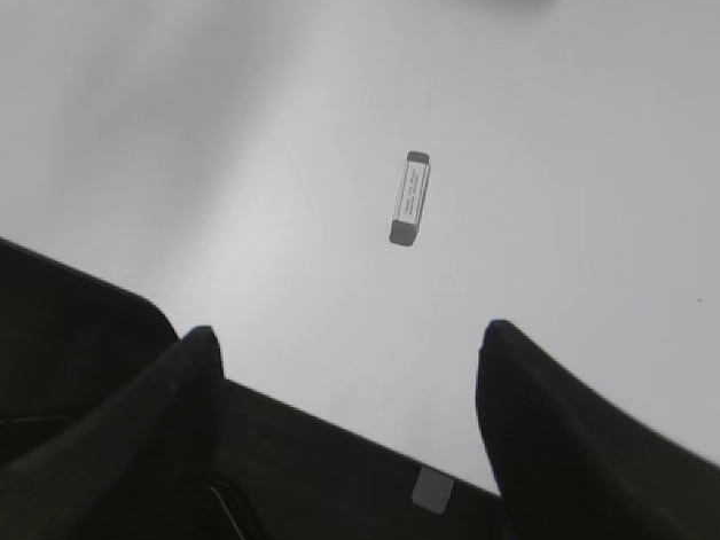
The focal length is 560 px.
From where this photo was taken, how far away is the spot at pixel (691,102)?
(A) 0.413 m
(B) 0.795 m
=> A
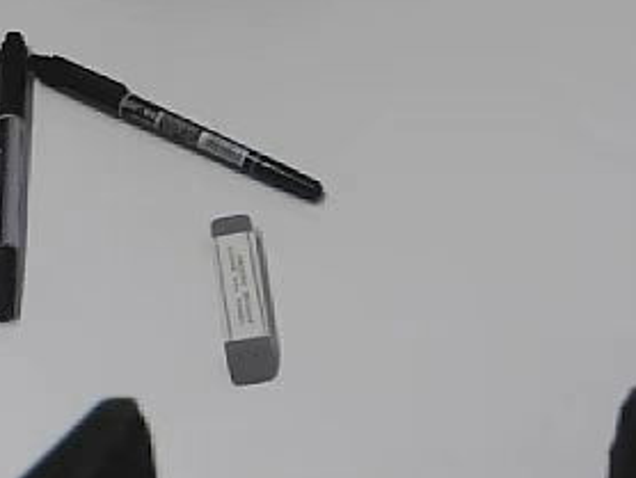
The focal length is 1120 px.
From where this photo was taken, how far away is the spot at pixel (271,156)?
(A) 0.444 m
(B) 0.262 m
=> A
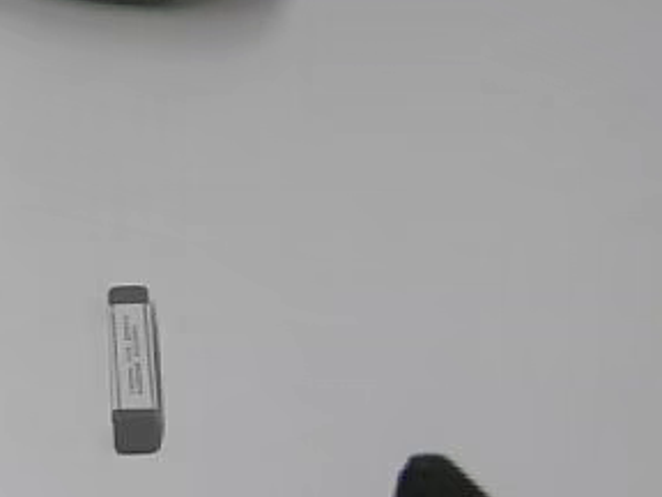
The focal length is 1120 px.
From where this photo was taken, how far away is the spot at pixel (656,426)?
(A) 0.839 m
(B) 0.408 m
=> B
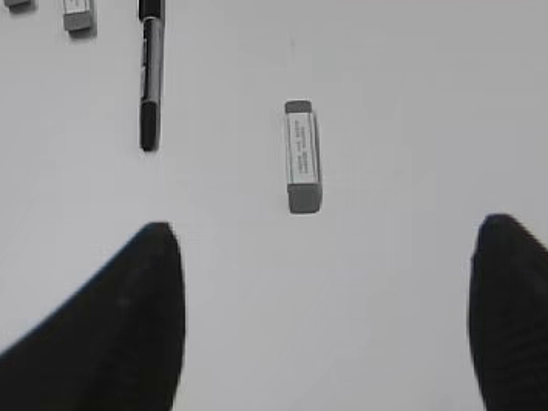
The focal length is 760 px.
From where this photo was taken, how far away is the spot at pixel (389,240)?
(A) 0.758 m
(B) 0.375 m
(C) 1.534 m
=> B
